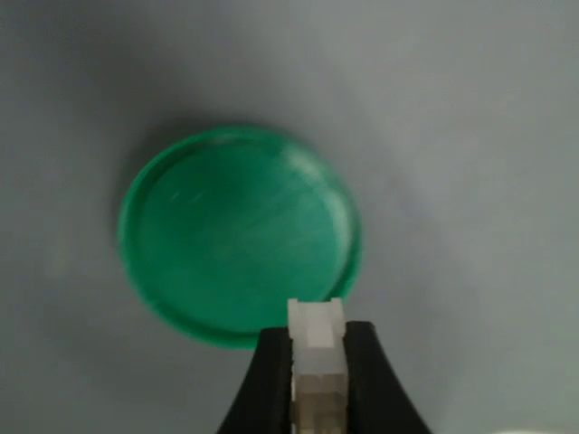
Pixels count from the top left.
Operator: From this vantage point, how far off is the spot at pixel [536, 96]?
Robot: 7.4 in
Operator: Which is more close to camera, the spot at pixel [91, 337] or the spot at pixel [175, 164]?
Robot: the spot at pixel [175, 164]
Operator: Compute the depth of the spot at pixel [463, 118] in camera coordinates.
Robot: 7.5 in
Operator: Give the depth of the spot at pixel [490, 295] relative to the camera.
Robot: 8.5 in
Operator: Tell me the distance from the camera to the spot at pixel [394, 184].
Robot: 7.9 in
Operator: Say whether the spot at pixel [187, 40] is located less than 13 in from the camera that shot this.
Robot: yes
